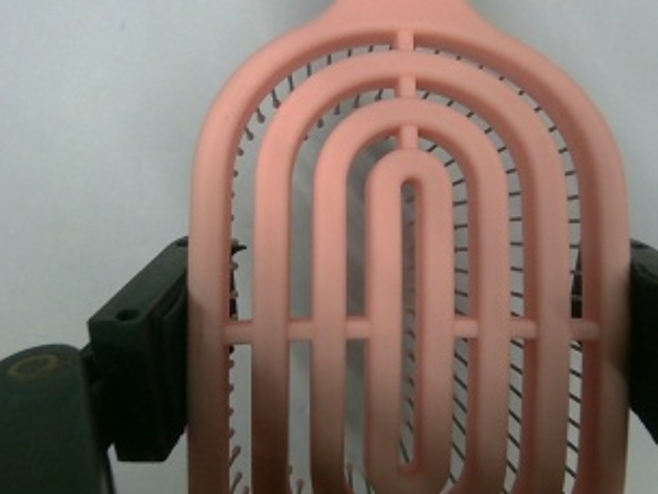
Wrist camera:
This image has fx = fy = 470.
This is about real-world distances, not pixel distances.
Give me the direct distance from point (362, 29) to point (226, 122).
1.1 inches
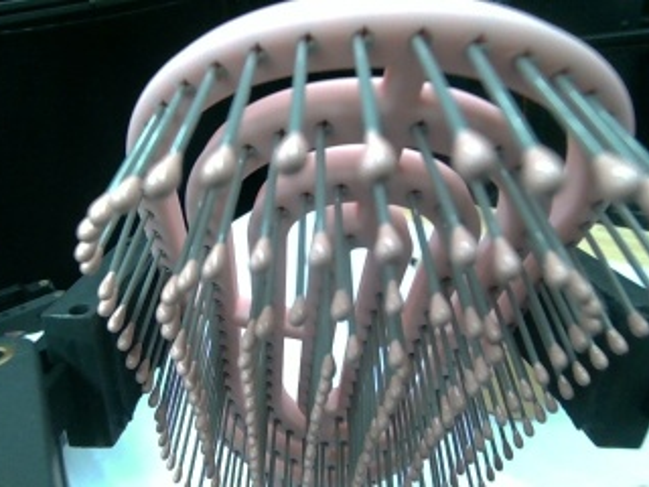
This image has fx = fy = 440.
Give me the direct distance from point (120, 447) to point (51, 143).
36.2 inches
